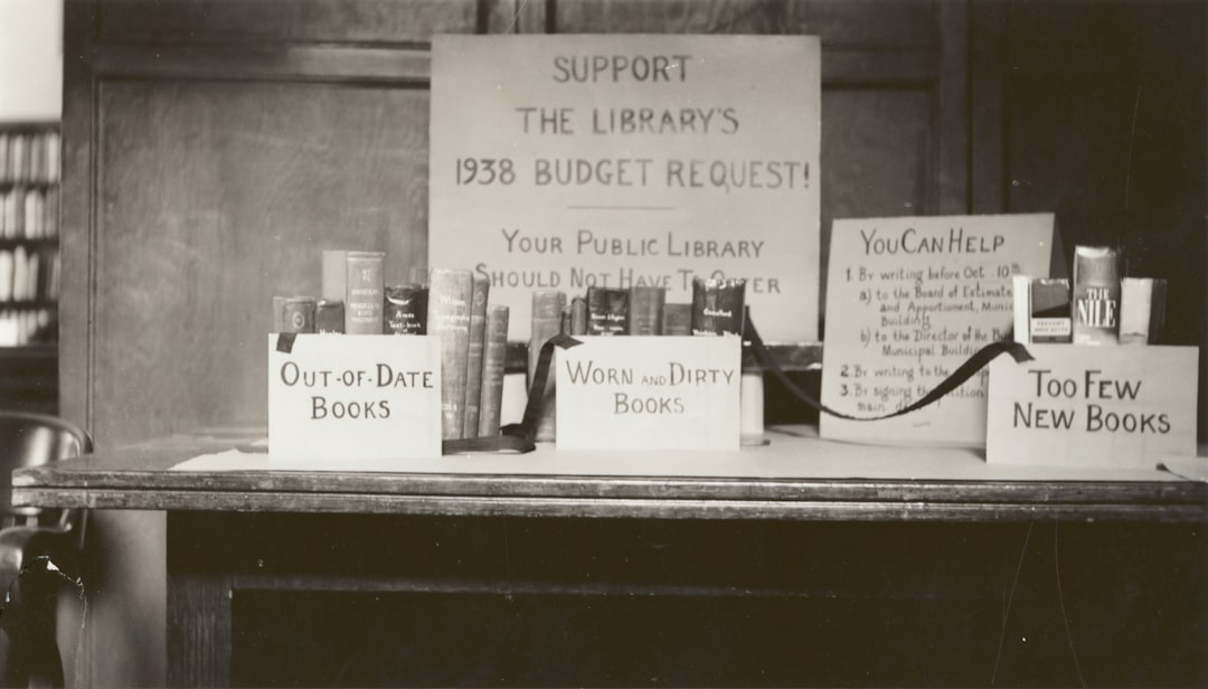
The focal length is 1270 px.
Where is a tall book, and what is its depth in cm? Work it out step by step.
Location: (452, 341)
Endpoints: (450, 269), (454, 439)
Size in pixels = sqrt((454 - 450)^2 + (439 - 269)^2) = 170 px
Real size: about 23.5 cm
Distance = focal length * real size / size in pixels = 1270 * 23.5 / 170 = 175.6 cm
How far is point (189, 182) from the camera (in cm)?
216.1
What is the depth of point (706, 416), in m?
1.720
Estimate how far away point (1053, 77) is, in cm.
213.2
